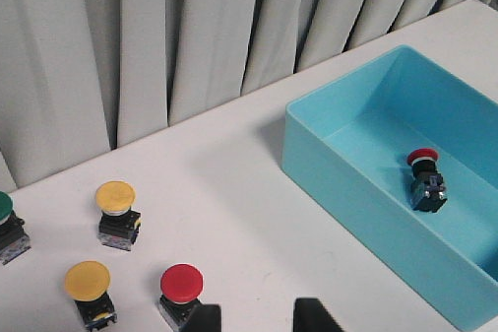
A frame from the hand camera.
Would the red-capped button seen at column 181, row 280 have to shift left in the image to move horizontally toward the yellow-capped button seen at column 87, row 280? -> Yes.
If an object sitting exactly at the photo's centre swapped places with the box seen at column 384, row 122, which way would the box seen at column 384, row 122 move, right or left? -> Left.
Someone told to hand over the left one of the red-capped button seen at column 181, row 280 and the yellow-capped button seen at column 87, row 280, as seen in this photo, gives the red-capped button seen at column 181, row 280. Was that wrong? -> Yes.
